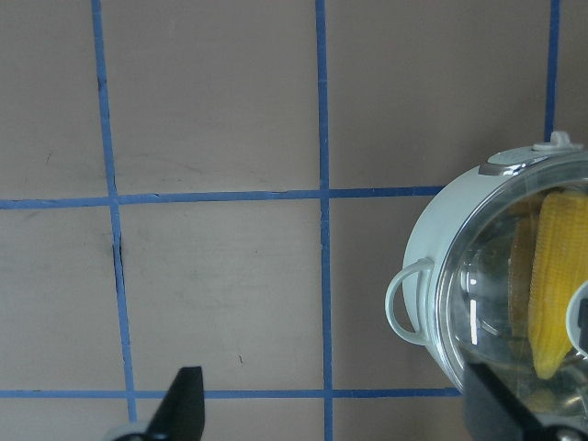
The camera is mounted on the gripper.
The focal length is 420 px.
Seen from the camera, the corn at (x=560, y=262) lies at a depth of three hundred eighty millimetres.
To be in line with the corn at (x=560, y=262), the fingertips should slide two hundred twenty-five millimetres to the right.
